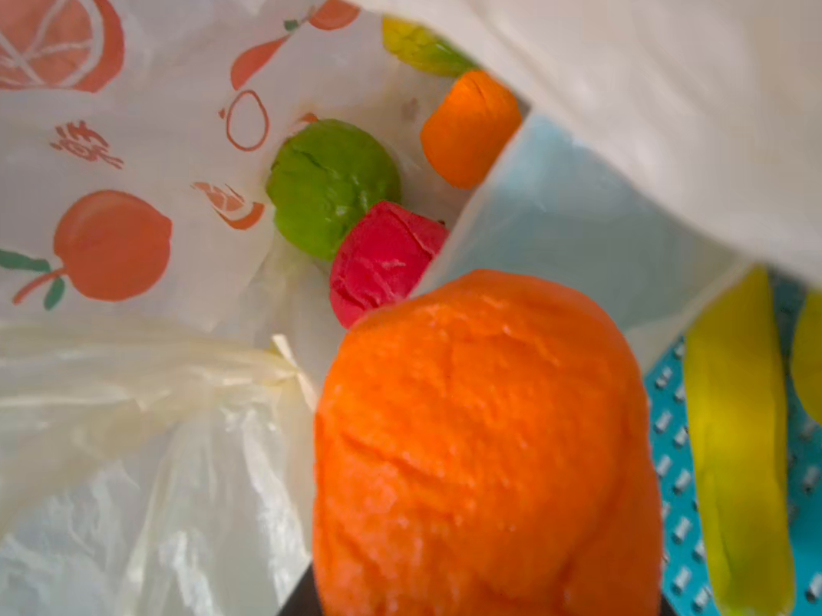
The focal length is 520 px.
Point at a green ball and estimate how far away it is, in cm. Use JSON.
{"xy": [333, 173], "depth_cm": 27.1}
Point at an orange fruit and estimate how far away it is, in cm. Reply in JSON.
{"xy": [486, 483], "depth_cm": 6.3}
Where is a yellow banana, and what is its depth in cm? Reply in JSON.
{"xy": [732, 346], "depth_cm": 19.3}
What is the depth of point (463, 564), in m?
0.062
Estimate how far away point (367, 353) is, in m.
0.072
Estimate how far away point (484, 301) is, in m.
0.073
